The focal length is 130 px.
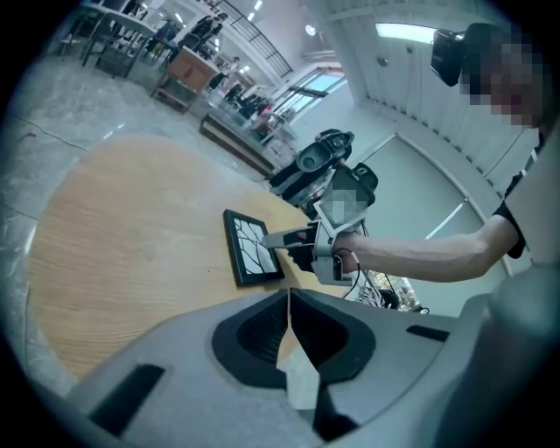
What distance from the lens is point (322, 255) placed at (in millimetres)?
198

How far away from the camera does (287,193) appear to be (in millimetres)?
1961

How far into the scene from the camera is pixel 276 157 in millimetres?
2440

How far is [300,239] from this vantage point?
234 mm

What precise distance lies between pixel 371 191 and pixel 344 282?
111.1 centimetres

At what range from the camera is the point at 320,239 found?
196mm

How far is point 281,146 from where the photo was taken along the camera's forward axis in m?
2.333

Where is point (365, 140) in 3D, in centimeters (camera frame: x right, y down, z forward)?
(152.7, -154.3, 197.5)

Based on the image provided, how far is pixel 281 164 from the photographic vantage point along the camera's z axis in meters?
2.549

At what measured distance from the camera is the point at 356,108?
210.7cm

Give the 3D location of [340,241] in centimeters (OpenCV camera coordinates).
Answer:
(9.4, 3.0, 20.3)

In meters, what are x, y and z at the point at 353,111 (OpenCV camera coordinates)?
(1.523, -2.434, 2.149)

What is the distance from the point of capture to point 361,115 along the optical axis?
203.2cm
